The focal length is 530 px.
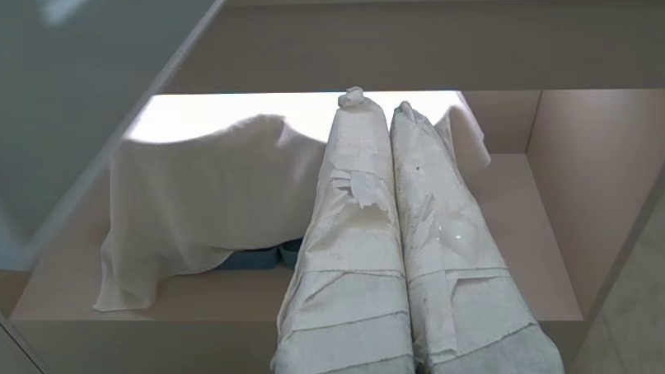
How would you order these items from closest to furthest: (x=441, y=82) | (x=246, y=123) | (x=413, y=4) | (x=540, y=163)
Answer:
(x=413, y=4) → (x=441, y=82) → (x=246, y=123) → (x=540, y=163)

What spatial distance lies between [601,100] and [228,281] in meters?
0.577

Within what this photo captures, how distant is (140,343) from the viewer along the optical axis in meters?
0.817

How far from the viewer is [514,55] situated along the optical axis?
1.447 feet

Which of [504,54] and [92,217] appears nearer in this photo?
[504,54]

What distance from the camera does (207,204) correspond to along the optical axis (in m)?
0.723

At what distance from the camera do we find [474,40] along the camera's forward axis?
431mm

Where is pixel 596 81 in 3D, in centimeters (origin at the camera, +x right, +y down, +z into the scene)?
(23.3, -9.3, 46.1)

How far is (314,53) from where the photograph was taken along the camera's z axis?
0.443m

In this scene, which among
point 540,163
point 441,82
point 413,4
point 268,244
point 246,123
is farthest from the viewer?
point 540,163

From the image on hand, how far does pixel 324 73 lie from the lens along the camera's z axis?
0.459 metres

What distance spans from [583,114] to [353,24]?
17.35 inches

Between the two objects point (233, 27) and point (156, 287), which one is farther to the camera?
point (156, 287)

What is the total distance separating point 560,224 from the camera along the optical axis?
81.2 cm

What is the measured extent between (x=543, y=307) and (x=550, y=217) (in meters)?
0.170

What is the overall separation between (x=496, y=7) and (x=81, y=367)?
2.735 feet

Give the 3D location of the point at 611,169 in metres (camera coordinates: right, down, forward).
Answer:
(0.341, -0.022, 0.644)

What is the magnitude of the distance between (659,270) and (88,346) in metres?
1.231

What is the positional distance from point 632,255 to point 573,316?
652mm

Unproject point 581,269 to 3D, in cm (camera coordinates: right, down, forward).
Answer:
(34.7, 11.5, 74.1)

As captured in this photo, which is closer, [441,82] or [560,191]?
[441,82]

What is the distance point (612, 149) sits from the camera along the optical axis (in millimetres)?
637

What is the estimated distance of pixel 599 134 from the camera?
671 millimetres
